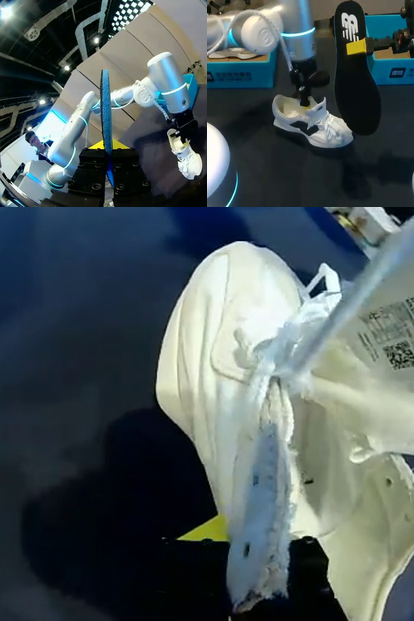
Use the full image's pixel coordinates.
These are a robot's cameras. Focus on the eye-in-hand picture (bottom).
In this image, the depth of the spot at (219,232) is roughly 29.7cm.
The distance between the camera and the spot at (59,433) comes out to 21.6cm.
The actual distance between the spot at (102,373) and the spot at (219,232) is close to 23.9cm.
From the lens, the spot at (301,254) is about 31.3cm away.
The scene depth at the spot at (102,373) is 23.3cm.
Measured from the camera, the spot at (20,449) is 20.5cm away.
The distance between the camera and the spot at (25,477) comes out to 20.1cm.
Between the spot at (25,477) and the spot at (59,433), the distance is 5.6cm.
